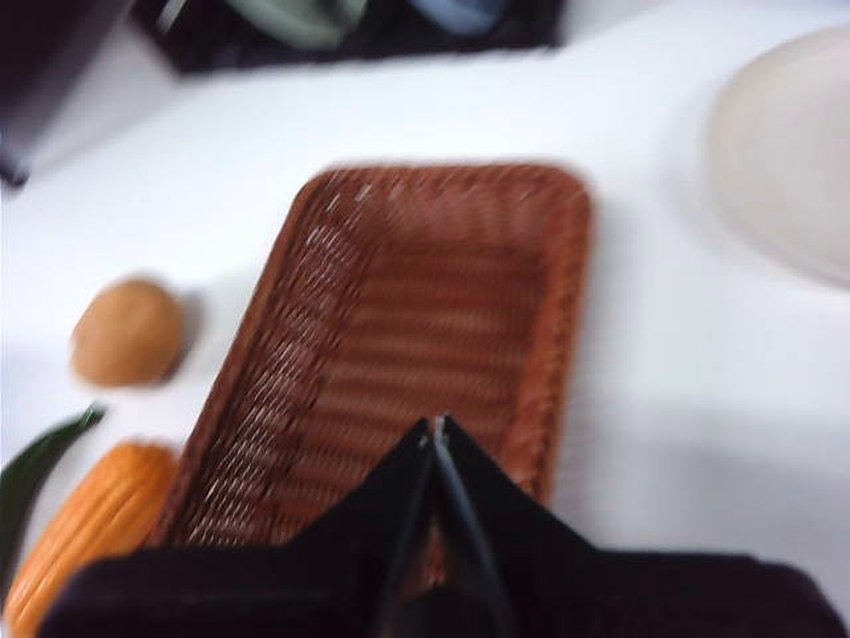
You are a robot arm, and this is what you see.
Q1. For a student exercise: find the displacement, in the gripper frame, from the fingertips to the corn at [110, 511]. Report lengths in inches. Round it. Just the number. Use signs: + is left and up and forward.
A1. [7, -6, 7]

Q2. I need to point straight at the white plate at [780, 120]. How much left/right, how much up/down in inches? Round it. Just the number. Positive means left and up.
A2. [-9, 2]

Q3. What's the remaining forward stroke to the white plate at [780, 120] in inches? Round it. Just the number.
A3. 12

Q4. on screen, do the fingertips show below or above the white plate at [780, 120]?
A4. below

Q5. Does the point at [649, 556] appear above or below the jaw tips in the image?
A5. below

